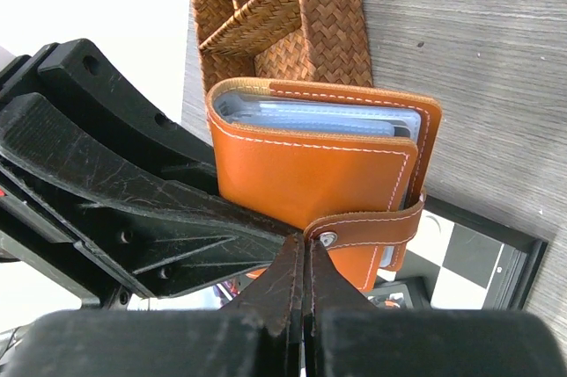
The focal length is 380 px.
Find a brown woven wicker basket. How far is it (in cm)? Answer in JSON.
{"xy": [276, 32], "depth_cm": 42.1}
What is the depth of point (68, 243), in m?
0.154
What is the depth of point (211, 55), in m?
0.454
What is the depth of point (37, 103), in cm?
11.7
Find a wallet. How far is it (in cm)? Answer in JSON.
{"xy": [333, 181], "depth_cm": 13.4}
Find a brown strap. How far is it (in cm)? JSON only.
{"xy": [361, 228], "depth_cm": 14.4}
